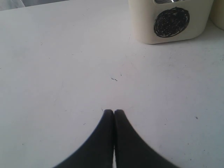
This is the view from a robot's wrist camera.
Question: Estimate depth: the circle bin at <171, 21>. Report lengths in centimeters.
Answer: 32.6 centimeters

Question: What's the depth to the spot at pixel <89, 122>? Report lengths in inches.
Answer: 10.3 inches

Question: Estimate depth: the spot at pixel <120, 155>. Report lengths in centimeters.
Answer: 6.9 centimeters

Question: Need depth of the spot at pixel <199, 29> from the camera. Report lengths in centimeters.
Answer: 34.7 centimeters

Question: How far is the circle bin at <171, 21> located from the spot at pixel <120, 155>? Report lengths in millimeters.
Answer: 311 millimeters

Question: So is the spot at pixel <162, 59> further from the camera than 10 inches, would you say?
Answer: Yes

